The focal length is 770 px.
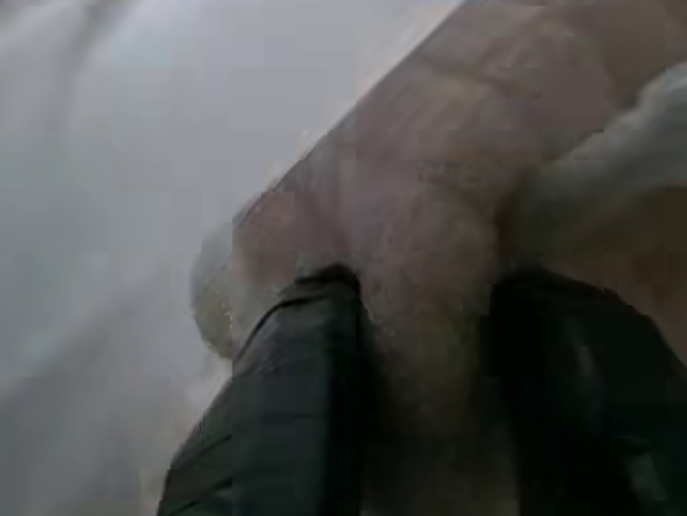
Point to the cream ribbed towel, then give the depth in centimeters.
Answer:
(457, 176), 8.4 centimeters

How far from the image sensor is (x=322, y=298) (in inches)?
3.06

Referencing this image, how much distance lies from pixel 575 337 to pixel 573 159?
0.097 feet

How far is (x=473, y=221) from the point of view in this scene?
0.270 ft

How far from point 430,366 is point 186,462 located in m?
0.03

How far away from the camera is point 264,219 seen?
0.350 ft

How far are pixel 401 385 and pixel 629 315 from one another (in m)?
0.02

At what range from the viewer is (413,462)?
0.08 metres

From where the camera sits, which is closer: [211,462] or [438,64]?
[211,462]

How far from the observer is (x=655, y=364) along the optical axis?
68 millimetres

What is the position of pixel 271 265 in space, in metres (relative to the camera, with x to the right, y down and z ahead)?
(-0.010, 0.001, 0.102)

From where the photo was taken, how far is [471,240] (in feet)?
0.27

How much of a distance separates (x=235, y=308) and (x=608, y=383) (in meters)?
0.06

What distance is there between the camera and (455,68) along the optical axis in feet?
0.32

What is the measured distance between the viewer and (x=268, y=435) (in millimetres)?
65

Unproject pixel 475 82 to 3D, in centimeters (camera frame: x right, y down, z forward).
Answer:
(1.6, -2.2, 9.3)
